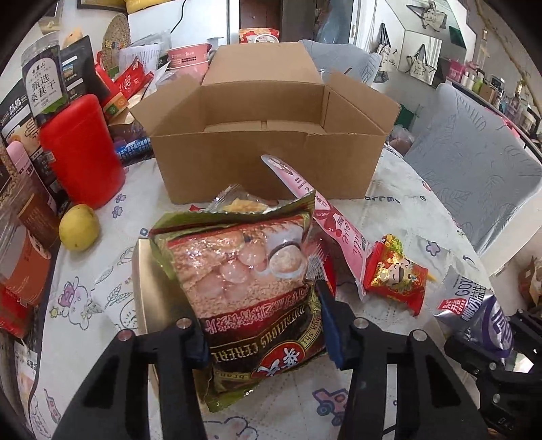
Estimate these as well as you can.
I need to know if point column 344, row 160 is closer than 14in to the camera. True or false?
True
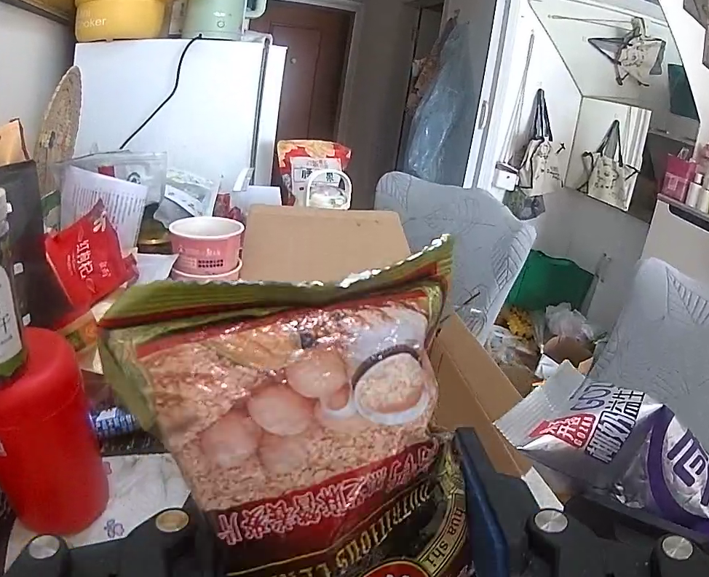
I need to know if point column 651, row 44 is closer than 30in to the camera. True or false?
False
